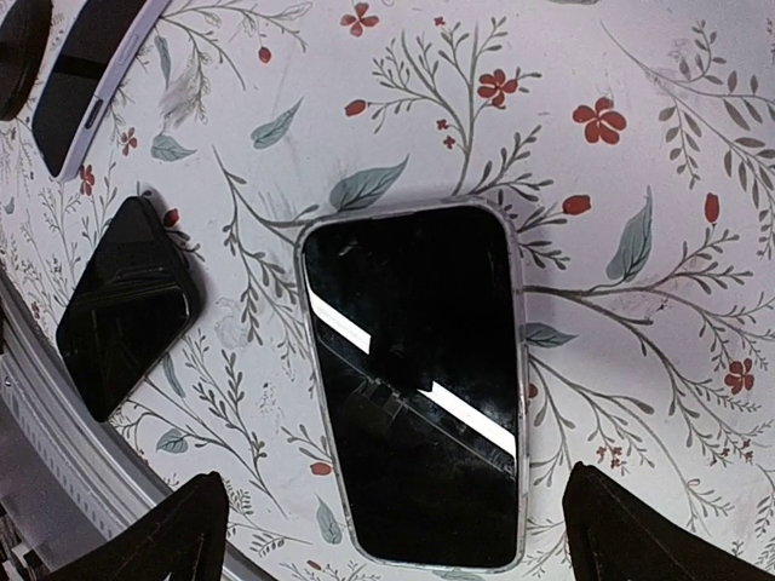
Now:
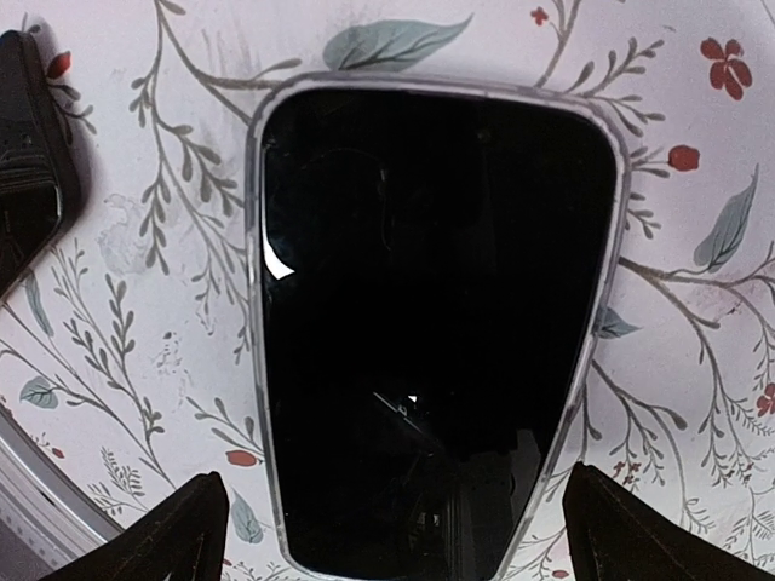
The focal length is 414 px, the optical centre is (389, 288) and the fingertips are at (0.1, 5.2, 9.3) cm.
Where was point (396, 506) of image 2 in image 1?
[424, 488]
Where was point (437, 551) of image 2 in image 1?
[465, 529]
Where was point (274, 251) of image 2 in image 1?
[320, 322]
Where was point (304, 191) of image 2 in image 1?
[329, 284]
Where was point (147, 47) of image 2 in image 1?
[227, 205]
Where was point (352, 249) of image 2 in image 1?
[361, 315]
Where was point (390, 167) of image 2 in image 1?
[372, 264]
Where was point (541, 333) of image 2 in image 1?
[485, 350]
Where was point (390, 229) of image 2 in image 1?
[378, 299]
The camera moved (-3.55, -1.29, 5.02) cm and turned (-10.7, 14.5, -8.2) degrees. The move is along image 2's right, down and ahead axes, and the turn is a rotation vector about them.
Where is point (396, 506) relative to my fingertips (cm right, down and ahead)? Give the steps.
Same point in image 1: (424, 488)
Lens distortion: significant, but it mostly cancels in the depth
Corrected for the turn = (424, 488) rotated by (10.7, -14.5, 8.2) degrees = (297, 398)
Shift in y = 398 - 506 = -108 px
Pixels from centre = 398 - 288 = 110 px
Depth = (focal length * move down - pixels from centre * move ahead) / shift = (414 * (-1.29) - 110 * 5.02) / (-108) = (-534.06 - 552.2) / (-108) = -1086.26 / (-108) = 10.1 cm
Right of the camera ≈ 0.2 cm
Down from the camera ≈ 5.9 cm
From the fingertips = (right, down, depth) - fingertips = (0.2, 5.9, 10.1) - (0.1, 5.2, 9.3) = (0.1, 0.7, 0.8) cm
Between the fingers? yes
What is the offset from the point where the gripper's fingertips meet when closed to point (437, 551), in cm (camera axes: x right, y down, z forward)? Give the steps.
Same point in image 1: (465, 529)
Lens distortion: significant, but it mostly cancels in the depth
Corrected for the turn = (465, 529) rotated by (10.7, -14.5, 8.2) degrees = (331, 434)
Shift in y = 434 - 551 = -117 px
Pixels from centre = 434 - 288 = 146 px
Depth = (focal length * move down - pixels from centre * move ahead) / shift = (414 * (-1.29) - 146 * 5.02) / (-117) = (-534.06 - 732.92) / (-117) = -1266.98 / (-117) = 10.8 cm
Right of the camera ≈ 1.5 cm
Down from the camera ≈ 8.0 cm
From the fingertips = (right, down, depth) - fingertips = (1.5, 8.0, 10.8) - (0.1, 5.2, 9.3) = (1.4, 2.8, 1.5) cm
Between the fingers? no
